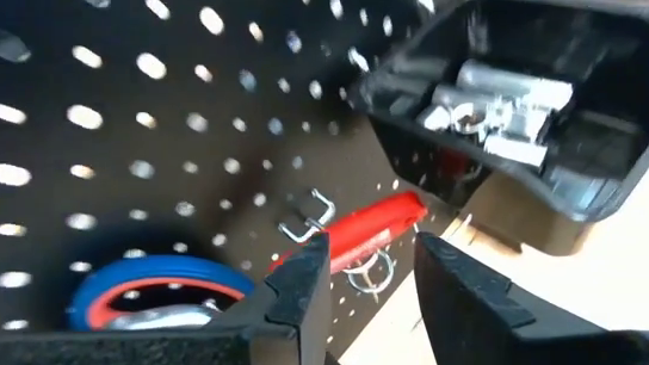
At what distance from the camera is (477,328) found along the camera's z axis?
68 millimetres

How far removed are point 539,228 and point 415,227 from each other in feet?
0.483

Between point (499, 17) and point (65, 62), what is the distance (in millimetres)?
188

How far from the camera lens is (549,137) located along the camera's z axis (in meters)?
0.182

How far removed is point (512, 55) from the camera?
0.197 m

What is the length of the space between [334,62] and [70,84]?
102mm

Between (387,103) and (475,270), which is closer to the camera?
(475,270)

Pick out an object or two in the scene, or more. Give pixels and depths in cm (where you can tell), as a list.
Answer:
- black bin (531, 100): 18.6 cm
- wire hook (313, 226)
- red screwdriver (369, 227): 16.1 cm

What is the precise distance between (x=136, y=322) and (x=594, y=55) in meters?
0.218

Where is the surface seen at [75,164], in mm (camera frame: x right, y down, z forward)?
(-73, -5, 117)

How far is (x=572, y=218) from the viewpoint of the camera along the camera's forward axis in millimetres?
132

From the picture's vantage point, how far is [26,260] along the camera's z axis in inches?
4.61

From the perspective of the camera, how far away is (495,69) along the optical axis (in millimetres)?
200

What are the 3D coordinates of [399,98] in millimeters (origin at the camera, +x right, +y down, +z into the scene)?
(37, -42, 192)

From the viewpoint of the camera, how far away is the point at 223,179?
0.155 meters

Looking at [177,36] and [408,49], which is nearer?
[177,36]

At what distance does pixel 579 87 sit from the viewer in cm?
18.0

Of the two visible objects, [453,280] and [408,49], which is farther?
[408,49]
